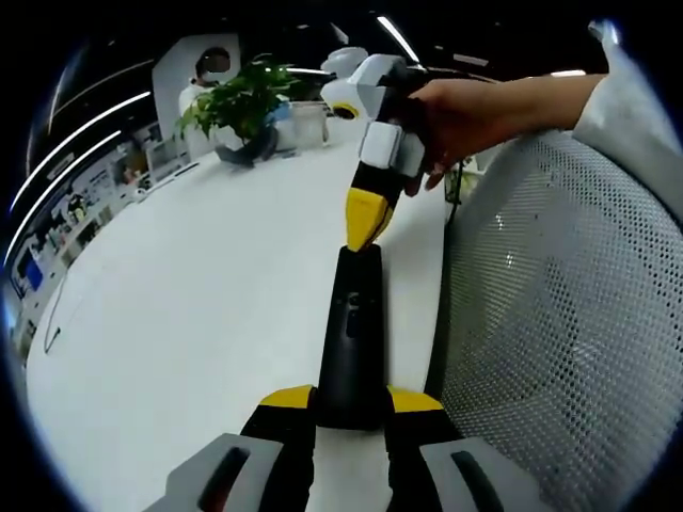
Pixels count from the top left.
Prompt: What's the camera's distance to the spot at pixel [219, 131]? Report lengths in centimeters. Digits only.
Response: 46.7

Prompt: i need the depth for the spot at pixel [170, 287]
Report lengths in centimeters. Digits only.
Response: 20.1

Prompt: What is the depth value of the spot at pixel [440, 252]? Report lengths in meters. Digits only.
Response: 0.216

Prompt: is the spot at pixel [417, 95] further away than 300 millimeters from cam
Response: no

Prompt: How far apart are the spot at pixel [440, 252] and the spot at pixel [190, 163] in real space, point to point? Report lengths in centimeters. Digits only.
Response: 109.8

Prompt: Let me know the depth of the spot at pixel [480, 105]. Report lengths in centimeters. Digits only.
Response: 12.3

